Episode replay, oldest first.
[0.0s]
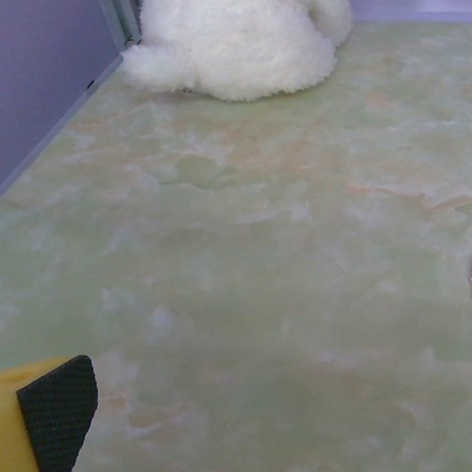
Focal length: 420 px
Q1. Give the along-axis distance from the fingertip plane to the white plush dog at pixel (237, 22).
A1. ~8.2 in.

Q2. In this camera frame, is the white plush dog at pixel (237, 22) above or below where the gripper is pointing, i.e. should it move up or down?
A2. Up.

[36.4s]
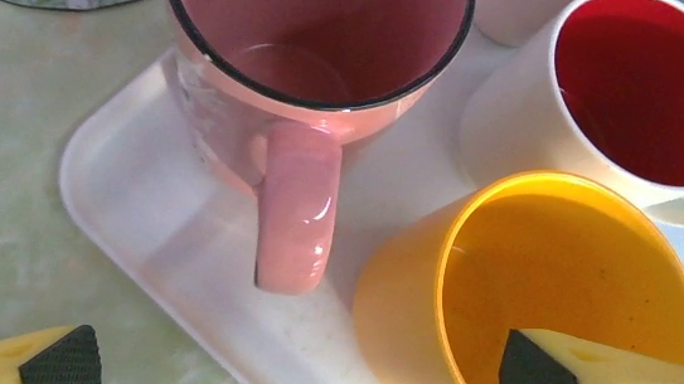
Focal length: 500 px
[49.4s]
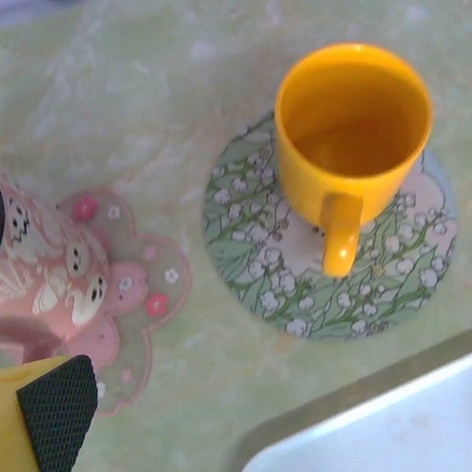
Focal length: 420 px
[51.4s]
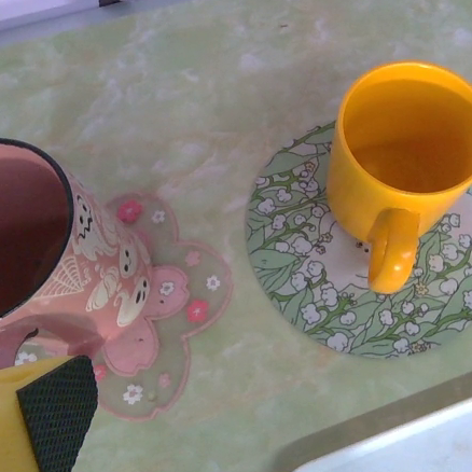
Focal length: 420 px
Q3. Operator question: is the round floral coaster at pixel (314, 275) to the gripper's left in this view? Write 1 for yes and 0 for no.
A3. 0

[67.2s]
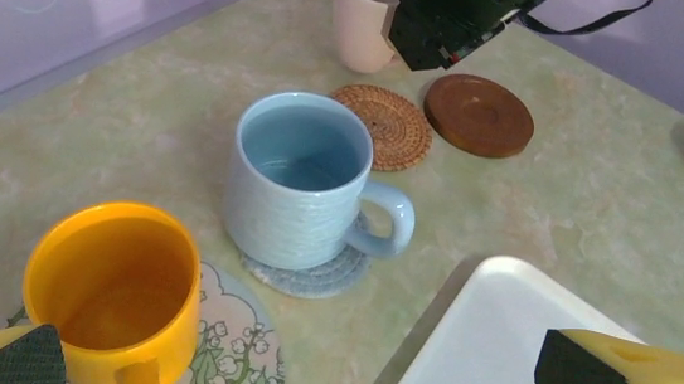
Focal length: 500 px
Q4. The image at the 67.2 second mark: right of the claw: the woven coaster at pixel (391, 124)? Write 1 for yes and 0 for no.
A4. 1

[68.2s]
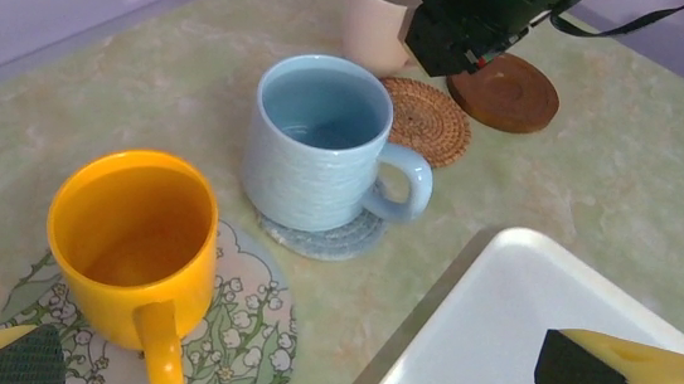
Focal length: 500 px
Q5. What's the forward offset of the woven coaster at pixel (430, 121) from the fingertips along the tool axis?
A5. ~13.7 in.

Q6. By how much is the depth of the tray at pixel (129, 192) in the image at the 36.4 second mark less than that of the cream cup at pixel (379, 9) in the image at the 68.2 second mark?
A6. 6.6 in.

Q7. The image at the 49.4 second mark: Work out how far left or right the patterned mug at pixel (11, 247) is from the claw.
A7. Left 4.9 in.

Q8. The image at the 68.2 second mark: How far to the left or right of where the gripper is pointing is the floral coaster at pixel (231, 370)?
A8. Left 1.6 in.

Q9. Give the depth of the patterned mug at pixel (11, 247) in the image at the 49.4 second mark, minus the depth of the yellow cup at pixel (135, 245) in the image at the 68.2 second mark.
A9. -5.6 in.

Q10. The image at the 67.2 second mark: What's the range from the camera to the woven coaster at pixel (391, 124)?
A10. ~18.5 in.

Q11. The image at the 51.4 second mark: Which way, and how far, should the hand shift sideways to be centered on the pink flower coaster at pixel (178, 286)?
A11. Left 3.2 in.

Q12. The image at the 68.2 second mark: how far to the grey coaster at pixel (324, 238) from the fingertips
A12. ~10.4 in.

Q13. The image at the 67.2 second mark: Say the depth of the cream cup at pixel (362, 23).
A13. ~16.7 in.

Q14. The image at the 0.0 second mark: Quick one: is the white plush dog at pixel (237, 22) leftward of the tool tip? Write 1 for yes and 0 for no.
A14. 1

